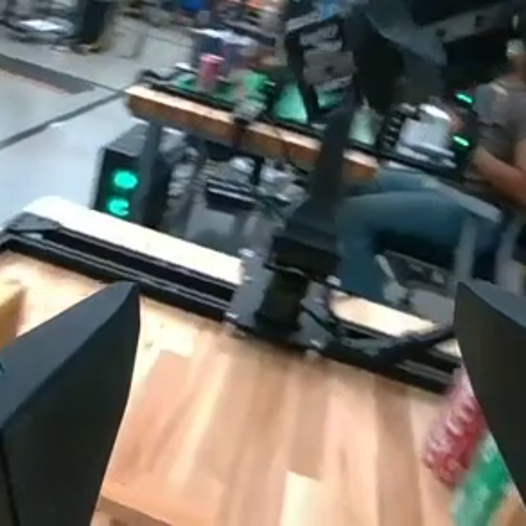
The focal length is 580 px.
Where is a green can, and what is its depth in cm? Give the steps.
Position in the image: (487, 483)
Edge pixels: (466, 476), (505, 497)
Size in the image = √((505 − 466)² + (497 − 476)²) = 44 px
Actual size ≈ 3.7 cm
Distance = focal length × actual size ÷ size in the image = 580 × 3.7 ÷ 44 = 48.8 cm
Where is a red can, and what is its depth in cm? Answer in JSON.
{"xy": [455, 437], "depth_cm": 57.3}
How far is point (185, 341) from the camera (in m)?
0.685
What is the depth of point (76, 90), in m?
4.609
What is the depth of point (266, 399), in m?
0.632
